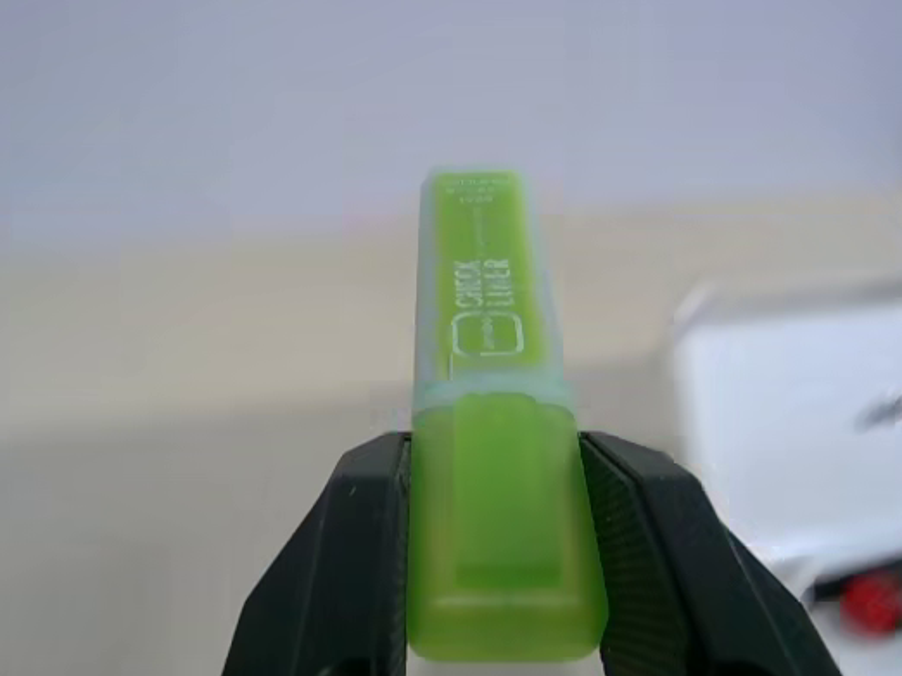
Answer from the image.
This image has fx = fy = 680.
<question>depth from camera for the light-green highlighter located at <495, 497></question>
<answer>8.9 centimeters</answer>
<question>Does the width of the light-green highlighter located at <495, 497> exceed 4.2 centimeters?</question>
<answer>no</answer>
